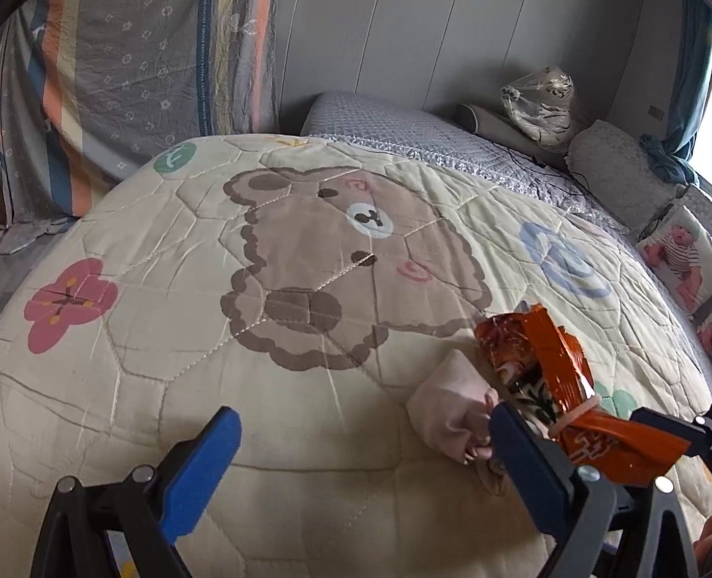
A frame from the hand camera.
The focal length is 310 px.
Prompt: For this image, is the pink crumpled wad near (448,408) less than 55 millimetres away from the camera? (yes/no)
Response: no

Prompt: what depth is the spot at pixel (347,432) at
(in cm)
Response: ~12.2 centimetres

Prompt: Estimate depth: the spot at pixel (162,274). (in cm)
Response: ~16.8 centimetres

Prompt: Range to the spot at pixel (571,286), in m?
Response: ~0.237 metres

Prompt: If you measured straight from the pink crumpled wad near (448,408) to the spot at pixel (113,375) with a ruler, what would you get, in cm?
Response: ~15.5 centimetres

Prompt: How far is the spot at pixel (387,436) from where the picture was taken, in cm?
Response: ~12.3 centimetres

